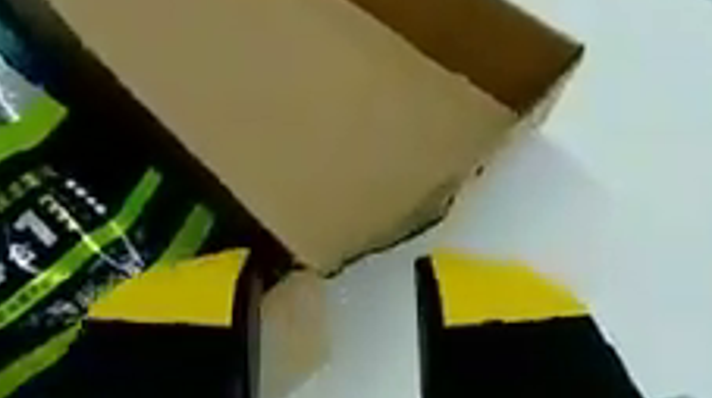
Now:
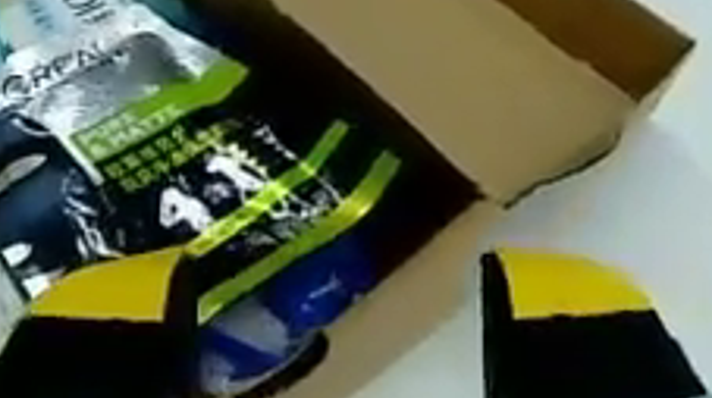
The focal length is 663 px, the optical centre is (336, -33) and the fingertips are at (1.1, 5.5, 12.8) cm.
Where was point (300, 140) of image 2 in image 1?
[112, 192]
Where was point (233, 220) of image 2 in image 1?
[37, 286]
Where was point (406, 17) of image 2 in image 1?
[241, 41]
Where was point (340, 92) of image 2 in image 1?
[148, 140]
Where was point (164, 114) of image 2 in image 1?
out of view
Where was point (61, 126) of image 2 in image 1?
out of view
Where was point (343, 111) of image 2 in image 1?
[155, 159]
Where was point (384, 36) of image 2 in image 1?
[207, 67]
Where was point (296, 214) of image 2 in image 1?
[101, 279]
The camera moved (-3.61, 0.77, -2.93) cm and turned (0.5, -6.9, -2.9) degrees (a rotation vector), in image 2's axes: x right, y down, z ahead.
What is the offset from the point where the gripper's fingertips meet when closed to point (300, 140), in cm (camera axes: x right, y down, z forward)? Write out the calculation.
In image 1: (112, 192)
Lens distortion: too large to triangulate
Depth by eye ≈ 22.1 cm
Right of the camera = (x − centre x) × depth ÷ focal length = (300 − 336) × 22.1 ÷ 663 = -1.2 cm
Down from the camera = (y − centre y) × depth ÷ focal length = (140 − (-33)) × 22.1 ÷ 663 = 5.8 cm
From the fingertips = (right, down, depth) − fingertips = (-1.2, 5.8, 22.1) − (1.1, 5.5, 12.8) = (-2.3, 0.3, 9.3) cm
Would closing now pinch that exact spot? no
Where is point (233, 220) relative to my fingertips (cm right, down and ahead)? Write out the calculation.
In image 1: (37, 286)
Lens distortion: too large to triangulate
Depth by eye ≈ 19.2 cm
Right of the camera ≈ -3.2 cm
Down from the camera ≈ 7.8 cm
From the fingertips = (right, down, depth) − fingertips = (-3.2, 7.8, 19.2) − (1.1, 5.5, 12.8) = (-4.3, 2.3, 6.4) cm
Would closing now pinch that exact spot? no
